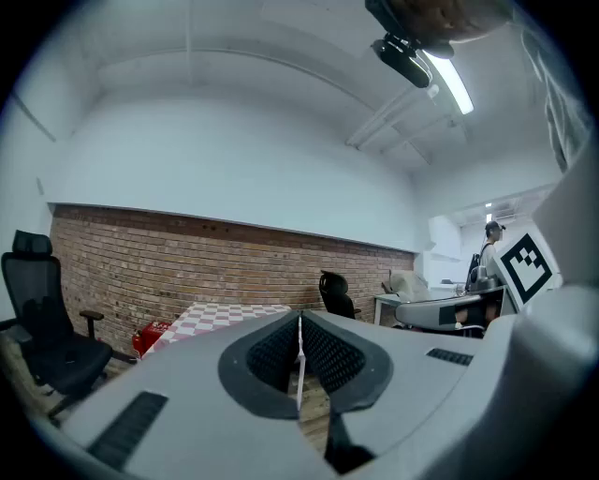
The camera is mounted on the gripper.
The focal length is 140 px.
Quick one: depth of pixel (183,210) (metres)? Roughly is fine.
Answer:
0.9 meters.
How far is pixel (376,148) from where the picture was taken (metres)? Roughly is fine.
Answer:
2.0 meters.
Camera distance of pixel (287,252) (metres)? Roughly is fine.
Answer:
1.3 meters.
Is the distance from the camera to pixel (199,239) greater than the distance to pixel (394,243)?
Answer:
No.
